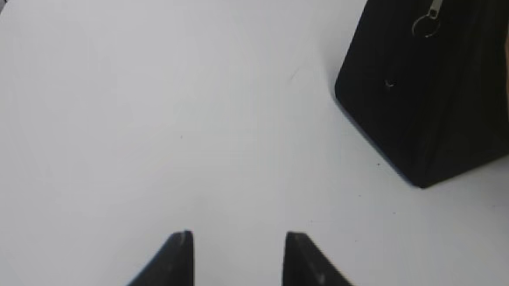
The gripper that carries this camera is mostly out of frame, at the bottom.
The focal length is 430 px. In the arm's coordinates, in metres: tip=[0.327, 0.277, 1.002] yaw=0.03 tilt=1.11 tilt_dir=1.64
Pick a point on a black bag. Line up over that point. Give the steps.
Black bag: at (421, 76)
Where the gripper would land: below the image
Error right in the image ≈ 0.150 m
Error up in the image ≈ 0.245 m
Image right, in the arm's axes = (cos(yaw), sin(yaw)) = (cos(0.03), sin(0.03)) = (1.000, 0.030)
Image up, in the arm's axes = (-sin(yaw), cos(yaw)) = (-0.030, 1.000)
Move = error right * image right + error up * image up = 0.150 * (1.000, 0.030) + 0.245 * (-0.030, 1.000) = (0.143, 0.249) m
New position = tip + move = (0.327, 0.277) + (0.143, 0.249) = (0.470, 0.526) m
Distance to move = sqrt(0.143^2 + 0.249^2) = 0.287 m
Already lined up (within 0.02 m)? 0.287 >= 0.02, so no
